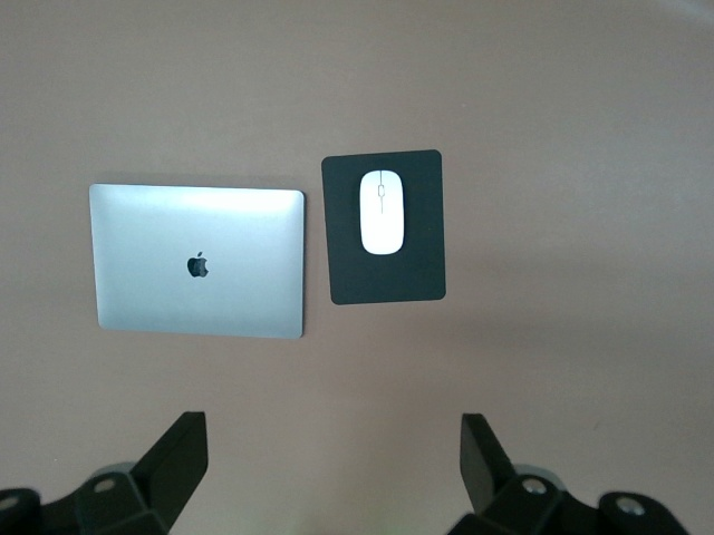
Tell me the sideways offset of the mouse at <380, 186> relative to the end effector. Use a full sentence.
To line the gripper up with the mouse at <380, 186>, it needs to move 3.7 centimeters right.
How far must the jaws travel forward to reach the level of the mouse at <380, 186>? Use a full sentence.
Along where the gripper points, the separation between its tips and the mouse at <380, 186> is 42.3 centimeters.
